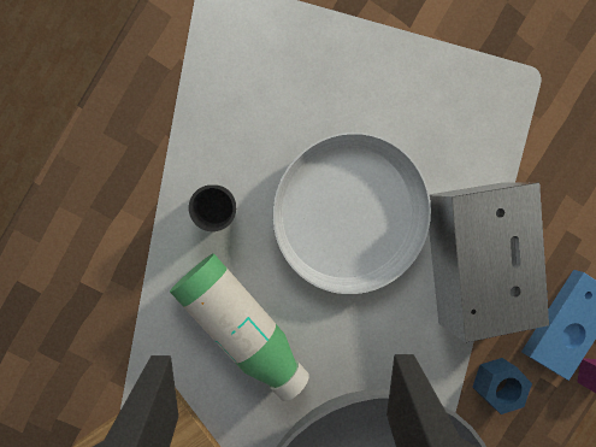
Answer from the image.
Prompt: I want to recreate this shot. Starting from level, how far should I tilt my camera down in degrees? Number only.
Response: 80

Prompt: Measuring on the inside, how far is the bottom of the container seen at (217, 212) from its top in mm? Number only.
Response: 33

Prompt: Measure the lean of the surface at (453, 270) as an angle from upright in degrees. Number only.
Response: 2

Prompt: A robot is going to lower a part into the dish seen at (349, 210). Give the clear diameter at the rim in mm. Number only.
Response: 124

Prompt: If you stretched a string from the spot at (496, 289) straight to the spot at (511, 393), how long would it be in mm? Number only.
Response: 118

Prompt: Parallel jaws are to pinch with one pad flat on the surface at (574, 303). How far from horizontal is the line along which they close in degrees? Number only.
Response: 89

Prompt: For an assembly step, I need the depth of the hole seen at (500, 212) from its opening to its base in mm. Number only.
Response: 6

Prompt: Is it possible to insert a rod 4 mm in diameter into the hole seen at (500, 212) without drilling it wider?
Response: yep

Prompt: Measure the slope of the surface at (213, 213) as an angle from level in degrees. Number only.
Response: 0

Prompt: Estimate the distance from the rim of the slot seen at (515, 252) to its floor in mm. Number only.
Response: 5

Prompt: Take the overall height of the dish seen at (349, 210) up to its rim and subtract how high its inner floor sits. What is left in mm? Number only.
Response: 18

